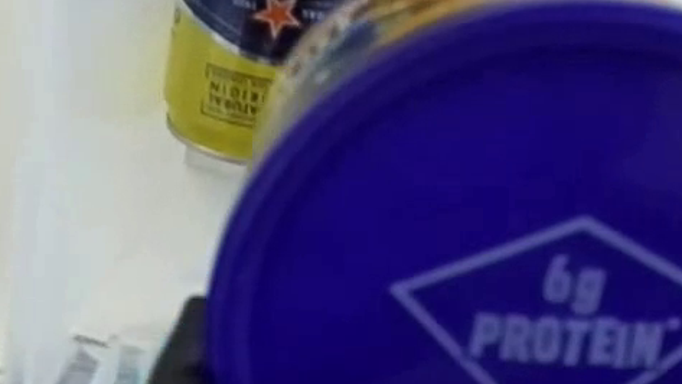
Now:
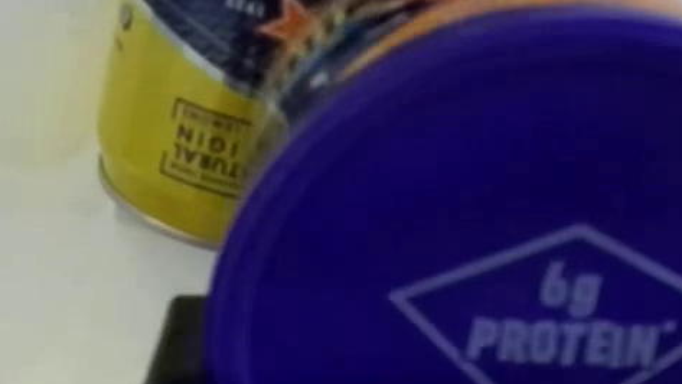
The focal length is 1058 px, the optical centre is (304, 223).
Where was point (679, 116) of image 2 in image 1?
moved
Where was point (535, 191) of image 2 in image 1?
moved
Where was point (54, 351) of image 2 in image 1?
[144, 260]
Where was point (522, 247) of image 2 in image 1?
moved
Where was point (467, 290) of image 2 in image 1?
moved
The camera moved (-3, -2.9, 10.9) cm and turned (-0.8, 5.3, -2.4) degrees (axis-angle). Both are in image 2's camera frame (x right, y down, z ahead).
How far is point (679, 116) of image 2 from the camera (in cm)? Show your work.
Match in image 1: it moved, so can't triangulate
Estimated depth ≈ 11.8 cm
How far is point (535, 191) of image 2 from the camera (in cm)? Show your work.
Match in image 1: it moved, so can't triangulate
Estimated depth ≈ 12.2 cm
